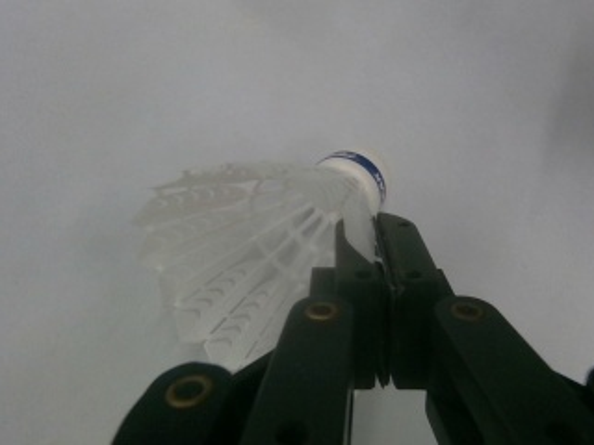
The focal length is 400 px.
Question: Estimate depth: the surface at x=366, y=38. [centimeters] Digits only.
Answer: 19.4

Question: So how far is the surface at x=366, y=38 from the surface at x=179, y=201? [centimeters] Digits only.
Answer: 12.6

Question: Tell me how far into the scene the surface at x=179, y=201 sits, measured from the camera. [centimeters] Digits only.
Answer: 13.0

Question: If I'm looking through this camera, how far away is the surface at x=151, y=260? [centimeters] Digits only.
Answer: 12.3

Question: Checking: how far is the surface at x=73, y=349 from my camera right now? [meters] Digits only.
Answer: 0.123

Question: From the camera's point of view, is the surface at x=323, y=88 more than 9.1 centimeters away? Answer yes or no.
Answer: Yes.

